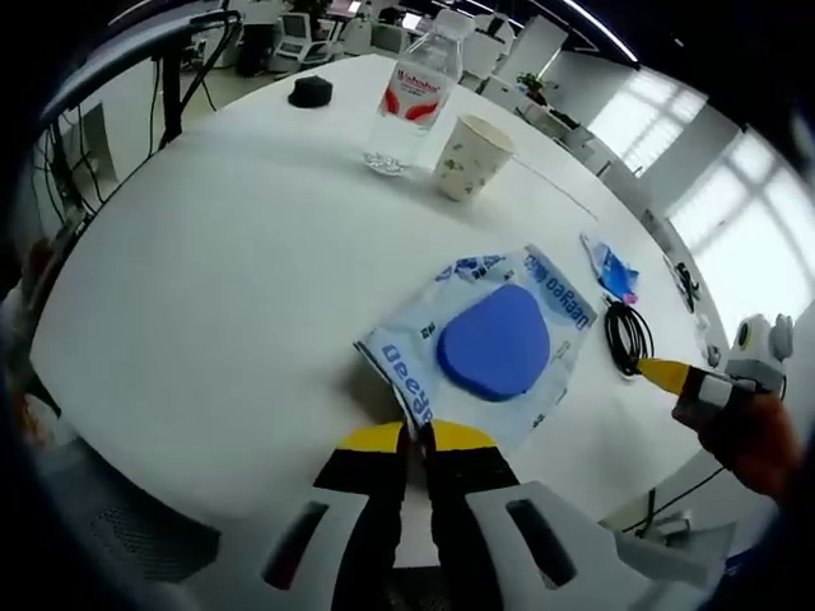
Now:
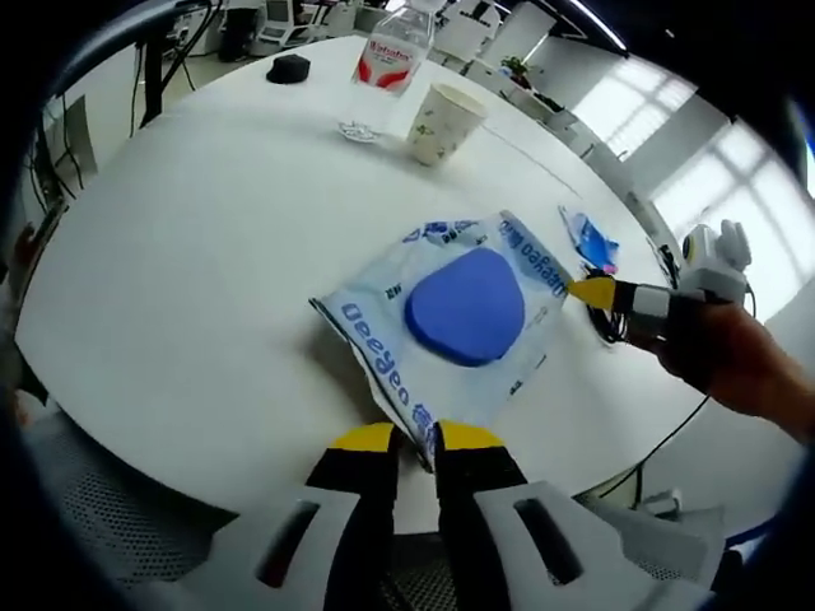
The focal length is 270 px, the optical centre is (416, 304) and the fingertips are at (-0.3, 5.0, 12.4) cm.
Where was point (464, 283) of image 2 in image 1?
[492, 319]
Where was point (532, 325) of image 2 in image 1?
[555, 359]
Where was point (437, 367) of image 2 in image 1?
[466, 403]
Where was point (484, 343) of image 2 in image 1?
[510, 378]
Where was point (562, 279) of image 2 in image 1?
[585, 312]
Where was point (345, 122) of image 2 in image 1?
[371, 153]
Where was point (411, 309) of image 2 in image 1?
[444, 347]
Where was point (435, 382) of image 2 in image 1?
[464, 417]
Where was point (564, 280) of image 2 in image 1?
[587, 313]
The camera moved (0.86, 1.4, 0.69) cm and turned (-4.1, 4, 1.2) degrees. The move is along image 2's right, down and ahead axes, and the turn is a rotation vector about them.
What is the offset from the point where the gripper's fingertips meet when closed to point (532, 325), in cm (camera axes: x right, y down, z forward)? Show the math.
Same point in image 1: (555, 359)
Lens distortion: too large to triangulate
Depth ≈ 20.9 cm
Right of the camera ≈ 9.7 cm
Down from the camera ≈ 1.8 cm
From the fingertips = (right, down, depth) - fingertips = (9.7, 1.8, 20.9) - (-0.3, 5.0, 12.4) = (10.0, -3.2, 8.5) cm
Between the fingers? no
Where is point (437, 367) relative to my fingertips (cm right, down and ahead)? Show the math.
Same point in image 1: (466, 403)
Lens distortion: too large to triangulate
Depth ≈ 15.6 cm
Right of the camera = (x - centre x) · depth / focal length = (437 - 416) · 15.6 / 270 = 1.2 cm
Down from the camera = (y - centre y) · depth / focal length = (367 - 304) · 15.6 / 270 = 3.6 cm
From the fingertips = (right, down, depth) - fingertips = (1.2, 3.6, 15.6) - (-0.3, 5.0, 12.4) = (1.5, -1.4, 3.2) cm
Between the fingers? no
